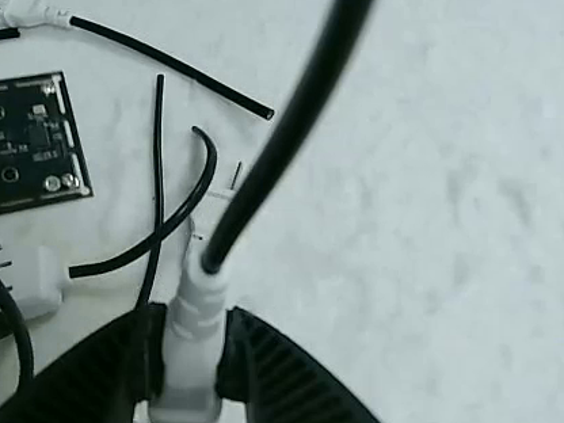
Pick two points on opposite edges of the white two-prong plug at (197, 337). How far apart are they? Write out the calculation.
True span ≈ 1.3 cm
Edge pixels: (163, 335), (224, 339)
Span in pixels = √((224 - 163)² + (339 - 335)²) = 61 px
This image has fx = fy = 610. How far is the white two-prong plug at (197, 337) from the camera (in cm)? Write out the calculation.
Depth = focal length · true span / span in pixels = 610 · 1.3 / 61 = 13.0 cm
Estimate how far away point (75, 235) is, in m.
0.291
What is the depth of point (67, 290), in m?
0.283
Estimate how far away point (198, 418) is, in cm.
13.1
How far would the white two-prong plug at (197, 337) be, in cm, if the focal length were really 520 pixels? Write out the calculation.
Depth = focal length · true span / span in pixels = 520 · 1.3 / 61 = 11.1 cm
